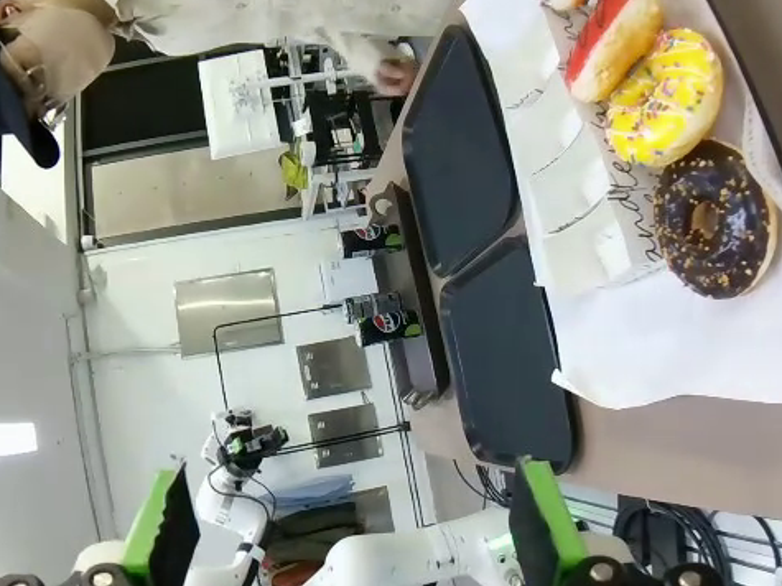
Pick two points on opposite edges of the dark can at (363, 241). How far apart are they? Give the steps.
True size ~ 11.1 cm
Endpoints: (341, 246), (401, 235)
Apparent size = sqrt((401 - 341)**2 + (246 - 235)**2) = 61 px
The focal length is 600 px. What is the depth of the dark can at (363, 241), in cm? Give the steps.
Distance = focal length * true size / apparent size = 600 * 11.1 / 61 = 109.2 cm
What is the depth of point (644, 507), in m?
0.649
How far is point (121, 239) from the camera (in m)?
3.691
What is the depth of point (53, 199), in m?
3.247
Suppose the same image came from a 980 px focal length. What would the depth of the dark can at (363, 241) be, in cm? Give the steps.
Distance = focal length * true size / apparent size = 980 * 11.1 / 61 = 178.3 cm
